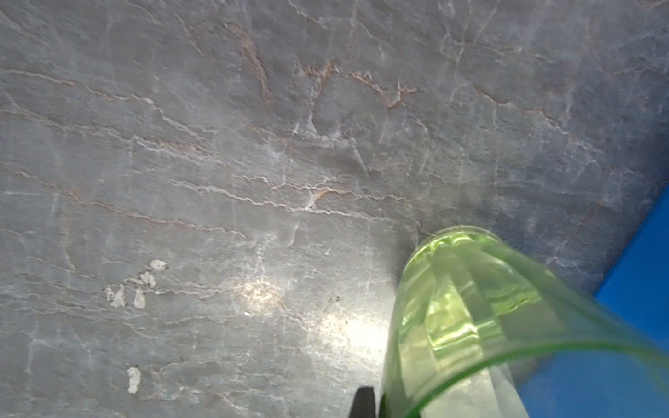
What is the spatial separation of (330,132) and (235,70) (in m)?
0.045

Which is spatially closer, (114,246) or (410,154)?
(410,154)

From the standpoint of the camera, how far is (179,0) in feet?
0.441

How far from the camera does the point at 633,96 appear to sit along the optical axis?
124 mm

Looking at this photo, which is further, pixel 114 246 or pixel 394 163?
pixel 114 246

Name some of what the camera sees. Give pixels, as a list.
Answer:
- green cup (480, 340)

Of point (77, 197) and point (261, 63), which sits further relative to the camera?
point (77, 197)

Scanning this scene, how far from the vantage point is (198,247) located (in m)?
0.159

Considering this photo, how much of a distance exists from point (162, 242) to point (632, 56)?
0.225 m

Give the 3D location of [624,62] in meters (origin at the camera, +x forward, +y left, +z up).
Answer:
(0.122, -0.125, 0.059)

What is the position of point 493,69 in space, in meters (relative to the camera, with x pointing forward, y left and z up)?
(0.128, -0.068, 0.055)

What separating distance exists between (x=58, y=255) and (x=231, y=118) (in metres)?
0.106

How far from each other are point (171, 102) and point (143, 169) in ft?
0.104

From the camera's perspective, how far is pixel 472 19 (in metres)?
0.125

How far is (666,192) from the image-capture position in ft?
0.426

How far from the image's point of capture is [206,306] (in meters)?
0.167

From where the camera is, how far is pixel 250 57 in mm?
137

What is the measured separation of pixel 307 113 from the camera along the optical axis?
140 millimetres
